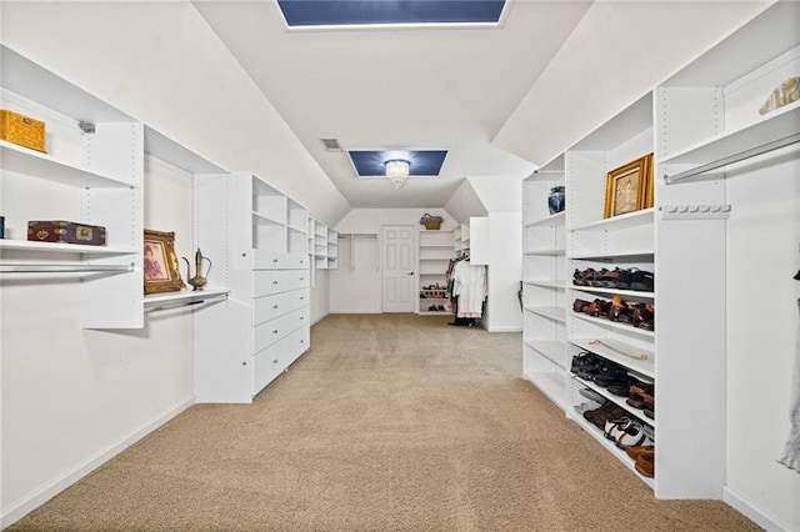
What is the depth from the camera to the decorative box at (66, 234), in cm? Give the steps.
Edge pixels: (27, 229), (106, 235)
Actual size parallel to the image plane: about 32.0 cm
Apparent size = sqrt((106 - 27)^2 + (235 - 229)^2) = 79 px
Focal length: about 380 px
Distance from the camera = focal length * actual size / apparent size = 380 * 32.0 / 79 = 153.9 cm
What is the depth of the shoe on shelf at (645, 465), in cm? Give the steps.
Edge pixels: (644, 452), (645, 477)
Actual size parallel to the image plane: about 12.3 cm
Apparent size = sqrt((645 - 644)^2 + (477 - 452)^2) = 25 px
Distance from the camera = focal length * actual size / apparent size = 380 * 12.3 / 25 = 187.0 cm
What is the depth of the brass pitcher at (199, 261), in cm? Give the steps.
Edge pixels: (198, 247), (198, 290)
Actual size parallel to the image plane: about 31.4 cm
Apparent size = 290 - 247 = 43 px
Distance from the camera = focal length * actual size / apparent size = 380 * 31.4 / 43 = 277.5 cm
